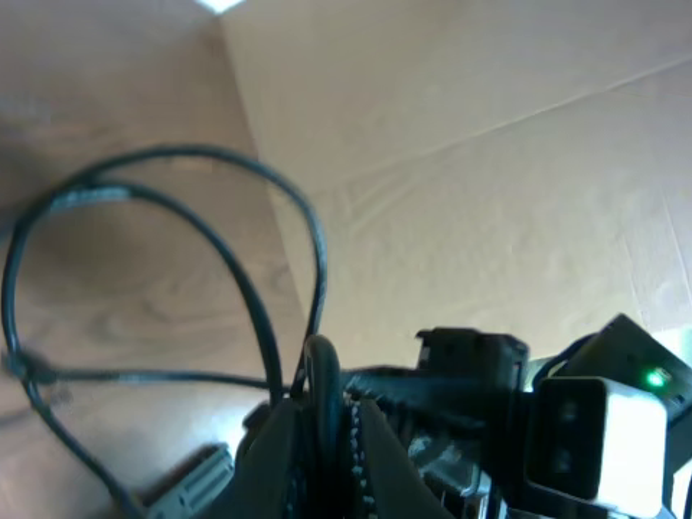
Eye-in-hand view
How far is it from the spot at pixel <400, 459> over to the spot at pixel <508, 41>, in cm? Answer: Approximately 87.8 cm.
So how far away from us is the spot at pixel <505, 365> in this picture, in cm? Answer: Approximately 21.6 cm.
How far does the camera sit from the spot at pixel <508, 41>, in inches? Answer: Approximately 31.6 in.
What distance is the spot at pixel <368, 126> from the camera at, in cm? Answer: Approximately 88.3 cm.
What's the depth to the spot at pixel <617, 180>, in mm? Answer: Approximately 779 mm.
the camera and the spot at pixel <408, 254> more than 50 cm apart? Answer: Yes.
